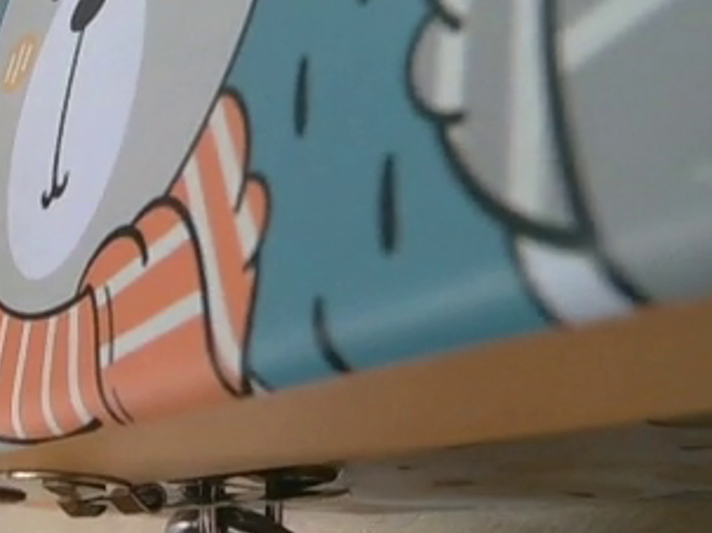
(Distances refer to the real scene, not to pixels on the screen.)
how far apart the spot at (38, 97) and the spot at (156, 151)

Approximately 23 millimetres

Estimate the camera's range to the spot at (212, 285).

Approximately 45 millimetres

Is the spot at (64, 390) in excess of 30 millimetres from the lens?

Yes

Does the spot at (527, 517) or the spot at (38, 97) sit farther from the camera?

The spot at (527, 517)

